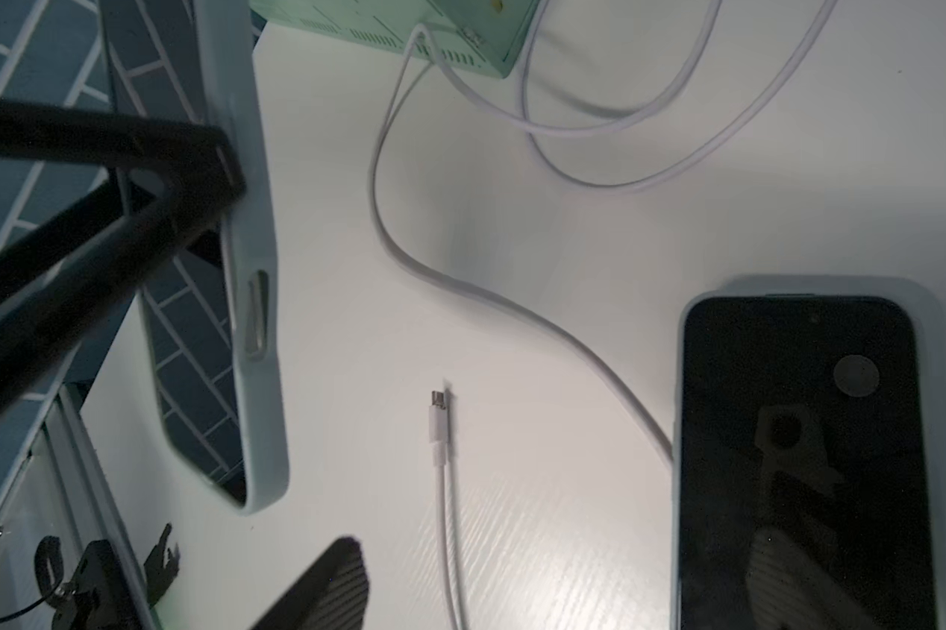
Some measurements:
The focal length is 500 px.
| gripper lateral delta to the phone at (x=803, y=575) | 4.1 centimeters right |
